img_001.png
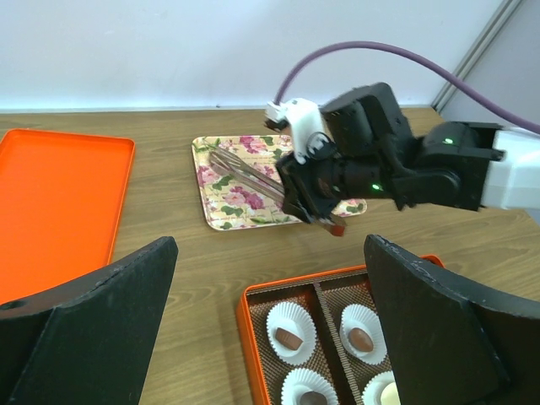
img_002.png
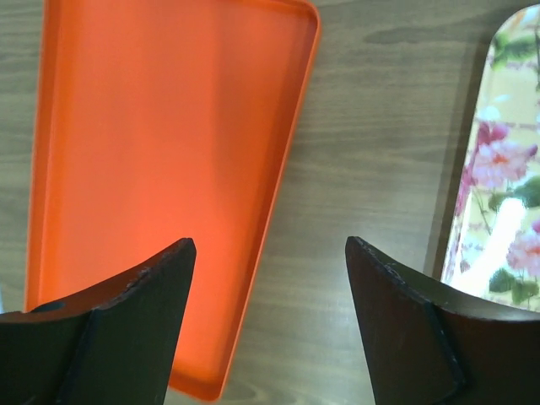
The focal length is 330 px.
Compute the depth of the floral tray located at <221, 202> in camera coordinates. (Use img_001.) 0.554 metres
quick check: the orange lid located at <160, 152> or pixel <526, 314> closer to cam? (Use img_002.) pixel <526, 314>
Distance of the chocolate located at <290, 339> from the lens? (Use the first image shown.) 0.423 metres
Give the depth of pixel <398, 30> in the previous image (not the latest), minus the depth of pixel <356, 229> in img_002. 0.494 metres
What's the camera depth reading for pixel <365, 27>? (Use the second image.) 0.209 metres
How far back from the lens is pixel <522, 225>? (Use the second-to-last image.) 0.703 metres
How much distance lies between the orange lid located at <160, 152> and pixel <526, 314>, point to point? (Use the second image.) 0.245 metres
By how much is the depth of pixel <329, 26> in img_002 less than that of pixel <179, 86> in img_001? 0.455 metres
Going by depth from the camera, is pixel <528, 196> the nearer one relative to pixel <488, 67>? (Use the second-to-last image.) yes
